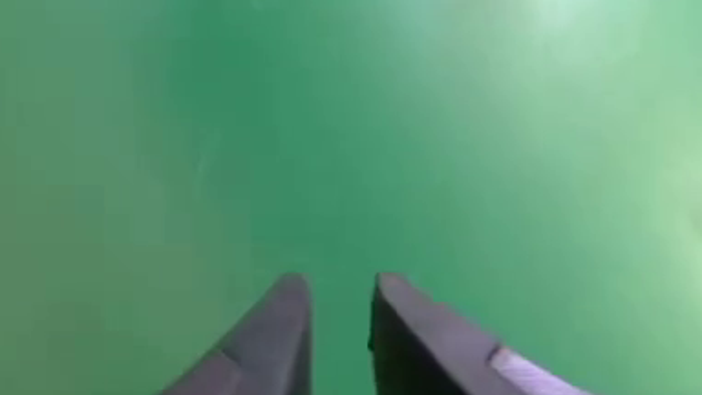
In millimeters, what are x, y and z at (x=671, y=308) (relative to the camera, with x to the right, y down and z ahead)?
(173, 60, 340)

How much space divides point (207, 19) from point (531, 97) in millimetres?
197

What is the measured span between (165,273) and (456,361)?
0.737 ft

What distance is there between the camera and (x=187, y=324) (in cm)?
26.7

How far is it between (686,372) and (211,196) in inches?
10.39

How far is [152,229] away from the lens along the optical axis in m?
0.277

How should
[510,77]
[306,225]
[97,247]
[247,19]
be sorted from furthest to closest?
[510,77]
[247,19]
[306,225]
[97,247]

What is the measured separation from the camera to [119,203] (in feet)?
0.910

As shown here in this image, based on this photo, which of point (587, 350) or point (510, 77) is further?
point (510, 77)

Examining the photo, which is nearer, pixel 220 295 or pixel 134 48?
pixel 220 295

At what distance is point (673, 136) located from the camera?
387mm

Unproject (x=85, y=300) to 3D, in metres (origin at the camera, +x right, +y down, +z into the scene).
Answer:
(-0.120, 0.047, 0.258)

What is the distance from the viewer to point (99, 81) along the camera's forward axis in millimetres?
296

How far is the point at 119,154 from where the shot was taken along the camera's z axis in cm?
28.6

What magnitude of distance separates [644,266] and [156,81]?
0.286 meters

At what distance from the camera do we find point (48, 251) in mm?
260

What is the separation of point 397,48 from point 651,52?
7.03 inches

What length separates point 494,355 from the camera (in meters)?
0.073

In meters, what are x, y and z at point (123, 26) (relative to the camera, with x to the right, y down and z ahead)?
(-0.124, -0.093, 0.311)

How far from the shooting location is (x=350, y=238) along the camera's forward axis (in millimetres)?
304

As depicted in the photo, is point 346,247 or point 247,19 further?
point 247,19

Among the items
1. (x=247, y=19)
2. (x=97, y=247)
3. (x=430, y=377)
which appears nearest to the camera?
(x=430, y=377)

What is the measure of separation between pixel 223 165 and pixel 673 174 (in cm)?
26.9
